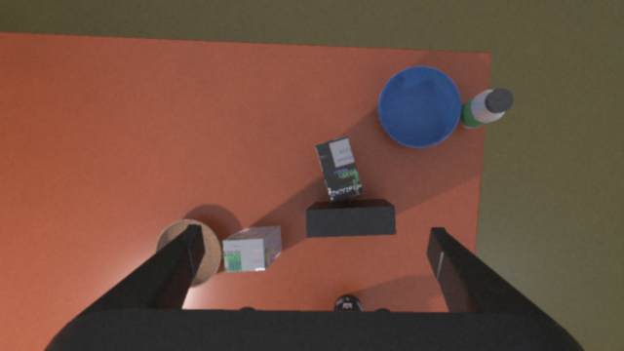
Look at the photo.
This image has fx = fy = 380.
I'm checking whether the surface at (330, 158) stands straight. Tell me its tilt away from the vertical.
about 90 degrees

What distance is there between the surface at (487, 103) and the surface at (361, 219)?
about 0.216 metres

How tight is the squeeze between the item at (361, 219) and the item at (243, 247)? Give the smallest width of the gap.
about 0.061 metres

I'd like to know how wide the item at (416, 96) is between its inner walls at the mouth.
about 0.117 metres

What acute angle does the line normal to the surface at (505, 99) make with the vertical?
about 0 degrees

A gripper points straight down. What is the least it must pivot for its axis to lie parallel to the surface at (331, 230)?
about 90 degrees

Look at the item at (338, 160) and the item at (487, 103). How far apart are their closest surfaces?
about 0.173 metres

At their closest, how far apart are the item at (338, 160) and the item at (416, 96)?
about 0.056 metres

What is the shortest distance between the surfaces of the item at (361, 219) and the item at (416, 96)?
about 0.086 metres

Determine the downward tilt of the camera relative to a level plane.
about 84 degrees

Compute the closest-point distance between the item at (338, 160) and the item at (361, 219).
about 0.006 metres

